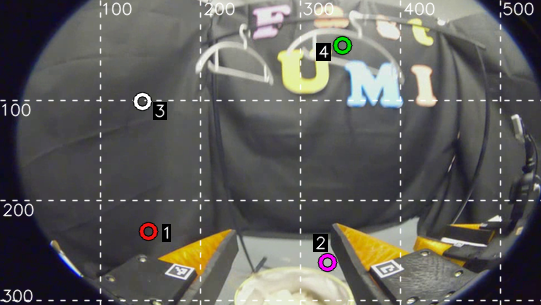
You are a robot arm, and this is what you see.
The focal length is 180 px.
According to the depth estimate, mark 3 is 744 mm from the camera.
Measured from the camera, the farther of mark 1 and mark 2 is mark 2.
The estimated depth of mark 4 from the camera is 838 mm.
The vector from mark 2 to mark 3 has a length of 1581 mm.
